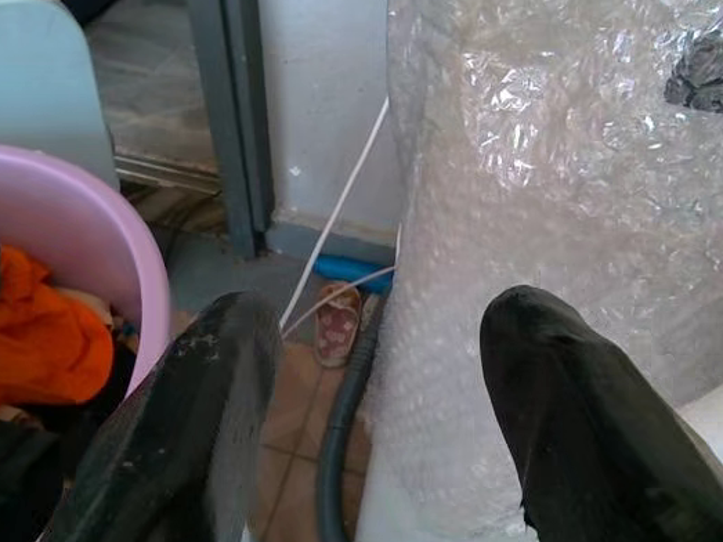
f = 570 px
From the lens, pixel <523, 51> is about 158mm away.
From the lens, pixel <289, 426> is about 880mm away.
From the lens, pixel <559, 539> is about 74mm away.
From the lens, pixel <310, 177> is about 953mm away.
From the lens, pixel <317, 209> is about 994mm away.
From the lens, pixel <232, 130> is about 884mm away.
